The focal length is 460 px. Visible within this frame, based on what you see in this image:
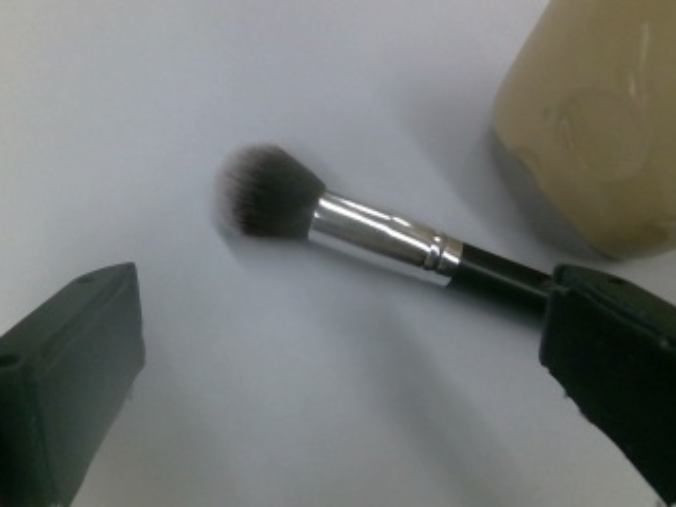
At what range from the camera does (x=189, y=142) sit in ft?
0.593

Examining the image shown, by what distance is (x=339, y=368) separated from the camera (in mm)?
159

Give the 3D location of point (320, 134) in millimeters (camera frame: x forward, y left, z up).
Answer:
(184, 8, 48)

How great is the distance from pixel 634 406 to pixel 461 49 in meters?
0.164

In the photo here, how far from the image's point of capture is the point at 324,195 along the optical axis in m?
0.155

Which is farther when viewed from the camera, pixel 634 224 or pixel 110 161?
pixel 110 161

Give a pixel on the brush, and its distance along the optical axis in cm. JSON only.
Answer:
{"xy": [351, 227], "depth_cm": 15.6}

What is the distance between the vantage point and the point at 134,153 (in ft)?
0.585

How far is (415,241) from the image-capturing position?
0.156 meters

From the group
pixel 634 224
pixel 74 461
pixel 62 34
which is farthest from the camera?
pixel 62 34

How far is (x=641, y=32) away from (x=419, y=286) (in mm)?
94

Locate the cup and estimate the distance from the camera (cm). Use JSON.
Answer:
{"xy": [636, 117], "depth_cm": 12.5}

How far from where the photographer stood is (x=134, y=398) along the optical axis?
0.503 ft

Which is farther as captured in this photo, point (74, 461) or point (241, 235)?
point (241, 235)

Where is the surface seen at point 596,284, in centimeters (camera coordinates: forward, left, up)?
(8.7, -4.7, -0.6)

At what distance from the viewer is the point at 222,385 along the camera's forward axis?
0.512ft

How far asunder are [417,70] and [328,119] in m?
0.044

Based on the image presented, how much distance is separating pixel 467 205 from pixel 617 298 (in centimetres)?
10.1

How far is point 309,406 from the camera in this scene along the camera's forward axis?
6.13 inches
